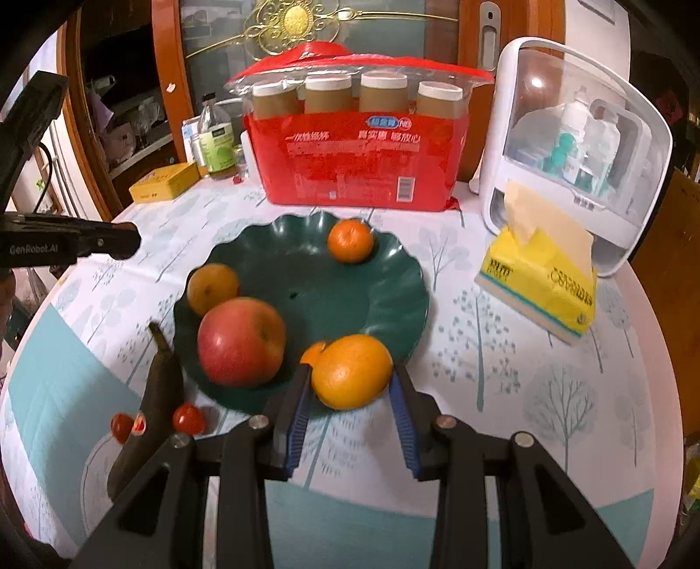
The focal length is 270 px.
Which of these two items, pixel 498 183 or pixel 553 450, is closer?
pixel 553 450

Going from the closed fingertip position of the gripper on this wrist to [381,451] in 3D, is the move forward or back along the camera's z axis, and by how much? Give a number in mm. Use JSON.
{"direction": "forward", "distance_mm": 37}

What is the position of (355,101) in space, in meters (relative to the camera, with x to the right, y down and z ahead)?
(0.006, -0.233, 0.249)

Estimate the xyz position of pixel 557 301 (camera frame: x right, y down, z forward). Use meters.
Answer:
(0.196, 0.000, 0.198)

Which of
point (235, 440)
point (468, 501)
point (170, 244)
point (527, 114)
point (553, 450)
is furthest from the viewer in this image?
point (170, 244)

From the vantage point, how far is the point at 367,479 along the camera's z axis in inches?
6.05

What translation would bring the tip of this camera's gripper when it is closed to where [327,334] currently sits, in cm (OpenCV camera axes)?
(-2.1, -0.8, 9.6)

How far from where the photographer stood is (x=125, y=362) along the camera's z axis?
208mm

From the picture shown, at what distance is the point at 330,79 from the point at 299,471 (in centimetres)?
37.4

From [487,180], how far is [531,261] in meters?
0.143

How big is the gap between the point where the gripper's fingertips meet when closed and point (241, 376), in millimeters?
83

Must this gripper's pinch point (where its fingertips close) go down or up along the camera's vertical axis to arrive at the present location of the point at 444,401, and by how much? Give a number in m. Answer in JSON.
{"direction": "down", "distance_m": 0.041}

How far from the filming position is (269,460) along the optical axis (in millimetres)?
62

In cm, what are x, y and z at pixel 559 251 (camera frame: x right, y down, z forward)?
(20.4, -4.9, 20.1)

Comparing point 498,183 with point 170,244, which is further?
point 170,244

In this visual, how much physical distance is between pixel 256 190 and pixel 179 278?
22.5 cm

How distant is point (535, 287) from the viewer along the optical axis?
0.211m

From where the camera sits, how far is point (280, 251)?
0.970 feet

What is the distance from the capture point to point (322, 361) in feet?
0.360

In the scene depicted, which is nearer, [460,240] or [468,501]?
[468,501]

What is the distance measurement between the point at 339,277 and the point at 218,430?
0.601ft

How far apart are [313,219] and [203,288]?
15.7 cm

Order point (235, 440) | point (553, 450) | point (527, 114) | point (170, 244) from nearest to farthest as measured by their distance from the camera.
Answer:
point (235, 440) → point (553, 450) → point (527, 114) → point (170, 244)

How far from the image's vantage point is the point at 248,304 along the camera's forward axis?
0.583 ft

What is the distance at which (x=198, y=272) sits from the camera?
21.5 cm

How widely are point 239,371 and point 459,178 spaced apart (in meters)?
0.485

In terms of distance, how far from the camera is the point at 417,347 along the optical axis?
22.1cm
